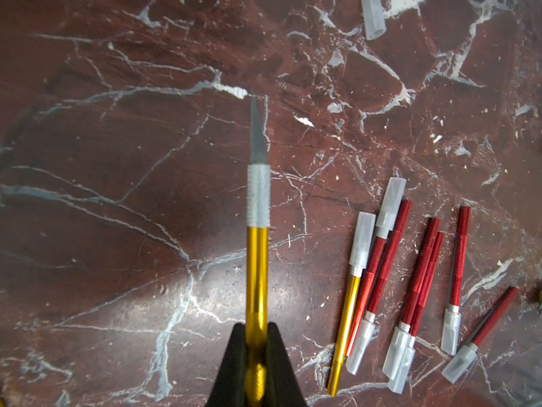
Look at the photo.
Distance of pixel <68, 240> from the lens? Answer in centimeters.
~10.9 cm

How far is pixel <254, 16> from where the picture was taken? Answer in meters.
~0.139 m

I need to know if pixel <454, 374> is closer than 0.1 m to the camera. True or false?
false

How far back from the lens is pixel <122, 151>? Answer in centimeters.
~11.5 cm

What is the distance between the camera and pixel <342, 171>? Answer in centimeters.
~17.9 cm

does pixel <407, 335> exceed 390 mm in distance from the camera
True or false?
false

